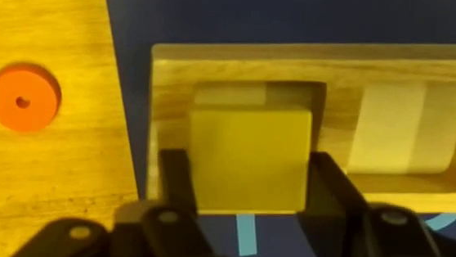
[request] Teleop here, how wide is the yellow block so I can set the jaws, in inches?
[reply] That'd be about 1.2 in.
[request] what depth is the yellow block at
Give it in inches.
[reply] Maybe 6.2 in.
